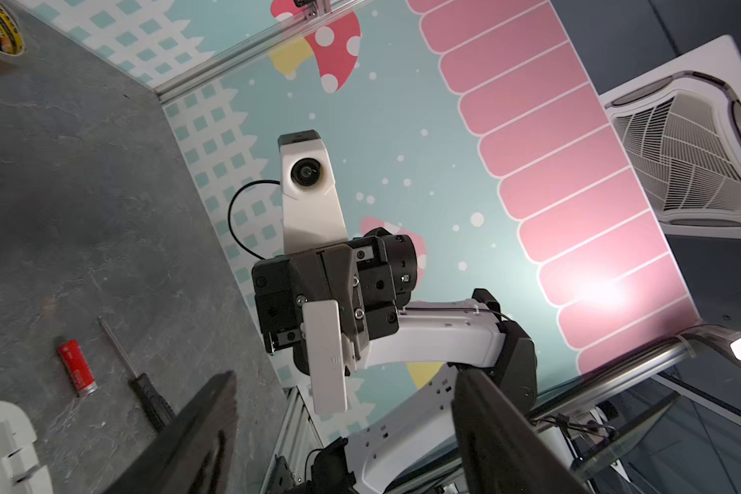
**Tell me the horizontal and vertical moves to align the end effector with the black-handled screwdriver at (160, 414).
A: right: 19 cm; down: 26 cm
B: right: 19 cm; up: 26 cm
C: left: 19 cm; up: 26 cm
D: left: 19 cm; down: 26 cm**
D: left: 19 cm; down: 26 cm

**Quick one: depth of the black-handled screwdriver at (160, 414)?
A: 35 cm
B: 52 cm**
A: 35 cm

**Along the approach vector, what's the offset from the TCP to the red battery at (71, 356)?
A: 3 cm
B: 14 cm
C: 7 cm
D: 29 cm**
B: 14 cm

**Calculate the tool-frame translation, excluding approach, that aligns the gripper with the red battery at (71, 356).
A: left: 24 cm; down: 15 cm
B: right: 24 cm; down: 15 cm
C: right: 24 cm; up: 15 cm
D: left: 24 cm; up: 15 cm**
A: left: 24 cm; down: 15 cm

